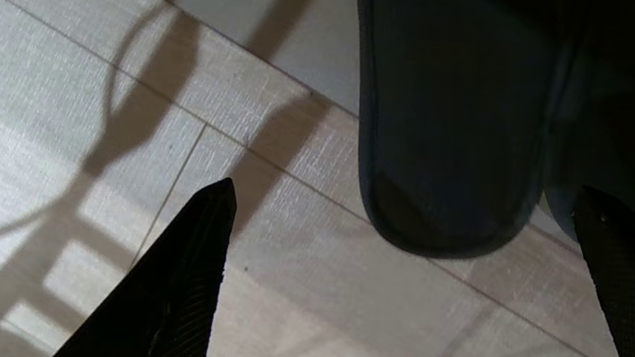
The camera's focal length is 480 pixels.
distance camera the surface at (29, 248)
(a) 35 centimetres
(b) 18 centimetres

(a)

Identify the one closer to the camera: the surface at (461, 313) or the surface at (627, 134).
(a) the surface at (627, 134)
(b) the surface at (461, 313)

(a)

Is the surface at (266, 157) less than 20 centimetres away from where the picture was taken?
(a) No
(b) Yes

(a)

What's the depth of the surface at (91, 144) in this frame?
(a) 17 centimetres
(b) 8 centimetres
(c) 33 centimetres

(c)

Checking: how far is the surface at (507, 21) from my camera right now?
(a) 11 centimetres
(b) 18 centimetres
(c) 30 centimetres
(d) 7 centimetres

(b)

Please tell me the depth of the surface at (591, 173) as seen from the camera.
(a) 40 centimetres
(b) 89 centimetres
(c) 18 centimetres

(c)

